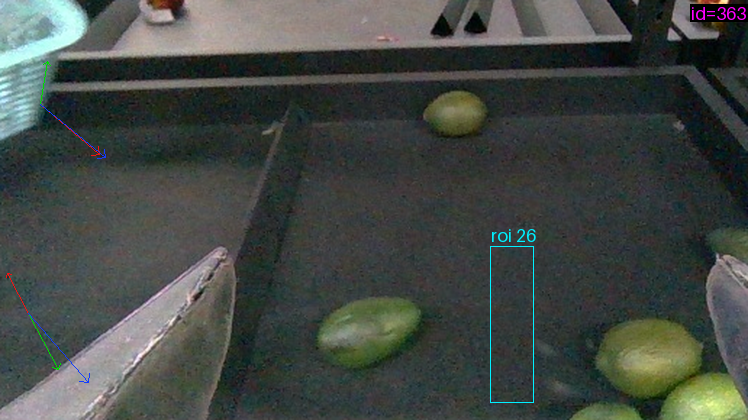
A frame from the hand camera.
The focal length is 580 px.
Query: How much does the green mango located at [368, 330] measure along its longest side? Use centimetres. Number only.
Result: 9.7
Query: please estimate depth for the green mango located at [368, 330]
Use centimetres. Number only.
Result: 52.9
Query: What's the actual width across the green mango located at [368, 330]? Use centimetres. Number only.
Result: 5.8
